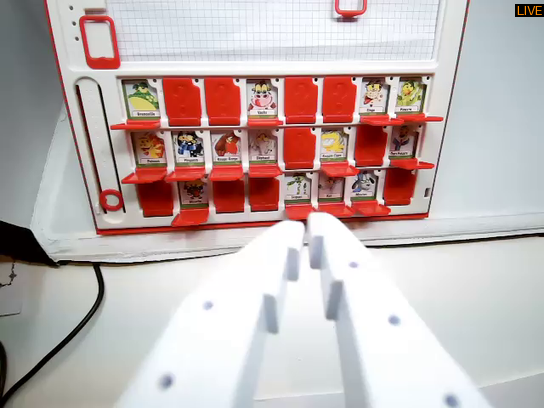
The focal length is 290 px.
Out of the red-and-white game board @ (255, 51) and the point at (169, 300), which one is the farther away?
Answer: The point at (169, 300)
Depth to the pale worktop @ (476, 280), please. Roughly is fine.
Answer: About 289 mm
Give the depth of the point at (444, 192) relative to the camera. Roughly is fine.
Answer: About 294 mm
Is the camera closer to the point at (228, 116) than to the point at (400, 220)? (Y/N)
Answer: Y
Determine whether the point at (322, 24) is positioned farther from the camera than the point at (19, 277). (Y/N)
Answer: N
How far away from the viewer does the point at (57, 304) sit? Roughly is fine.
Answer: About 251 mm
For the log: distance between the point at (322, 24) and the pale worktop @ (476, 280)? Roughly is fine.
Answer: About 276 mm
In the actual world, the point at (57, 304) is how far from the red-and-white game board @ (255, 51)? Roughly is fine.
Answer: About 267 mm
